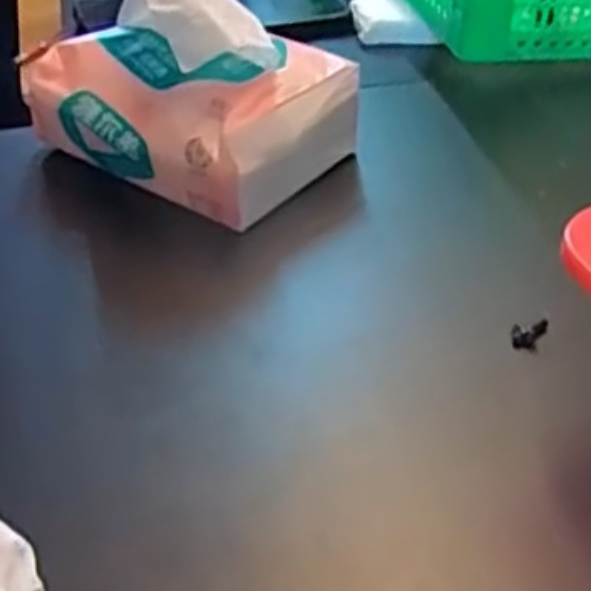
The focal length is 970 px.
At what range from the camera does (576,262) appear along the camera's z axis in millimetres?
310

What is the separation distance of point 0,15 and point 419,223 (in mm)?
566

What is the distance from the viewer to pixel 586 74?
1.886ft

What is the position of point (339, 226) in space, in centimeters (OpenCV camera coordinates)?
(2.1, -3.3, 46.8)

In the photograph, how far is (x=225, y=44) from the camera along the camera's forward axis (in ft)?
1.414

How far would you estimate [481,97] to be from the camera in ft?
1.845

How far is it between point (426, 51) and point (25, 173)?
0.838 ft

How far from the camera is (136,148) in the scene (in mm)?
446

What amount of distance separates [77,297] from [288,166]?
14.7 centimetres

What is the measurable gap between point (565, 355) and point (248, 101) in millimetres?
178

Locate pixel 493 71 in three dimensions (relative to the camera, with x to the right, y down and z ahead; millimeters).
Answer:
(120, -137, 574)

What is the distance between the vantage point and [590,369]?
1.239 feet

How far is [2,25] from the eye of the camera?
2.894ft

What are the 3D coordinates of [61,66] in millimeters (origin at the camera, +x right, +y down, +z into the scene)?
(-114, -112, 477)

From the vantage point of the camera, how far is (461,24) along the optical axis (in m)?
0.551

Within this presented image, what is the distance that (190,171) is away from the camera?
433mm
